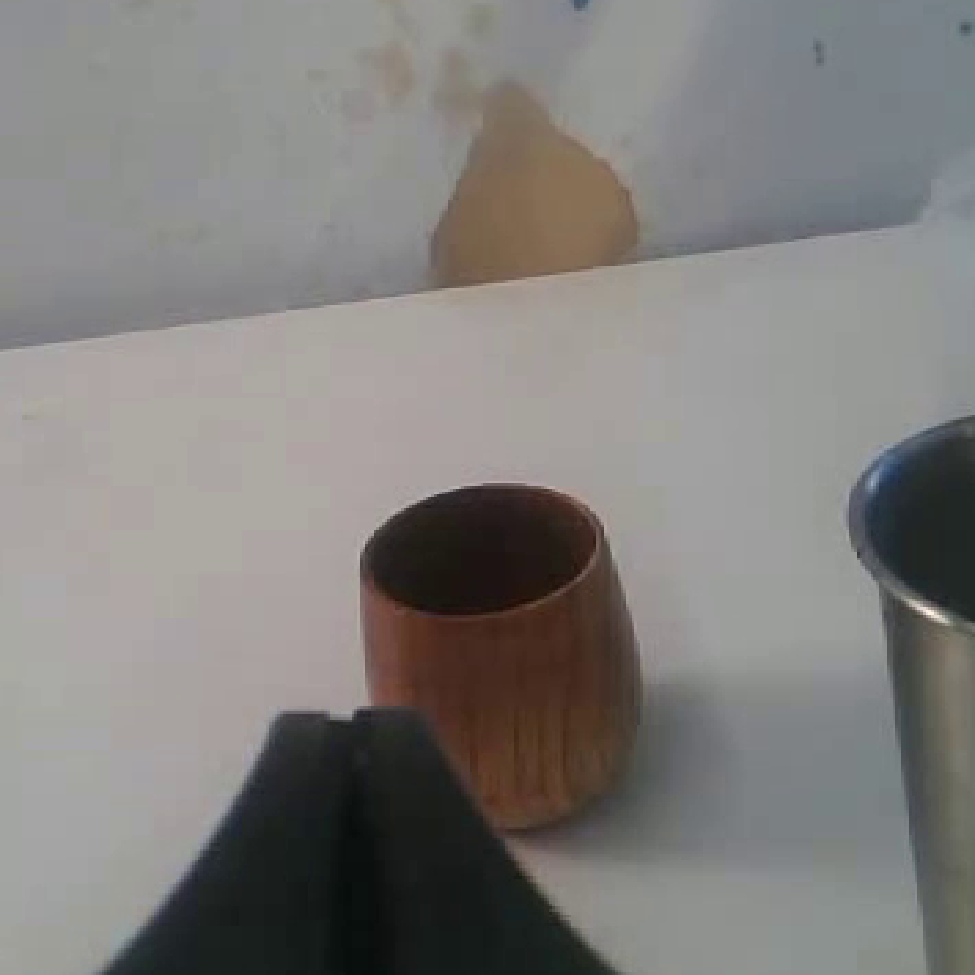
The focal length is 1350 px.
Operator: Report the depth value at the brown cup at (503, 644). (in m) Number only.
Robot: 0.322
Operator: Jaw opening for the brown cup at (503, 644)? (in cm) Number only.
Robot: 7.0
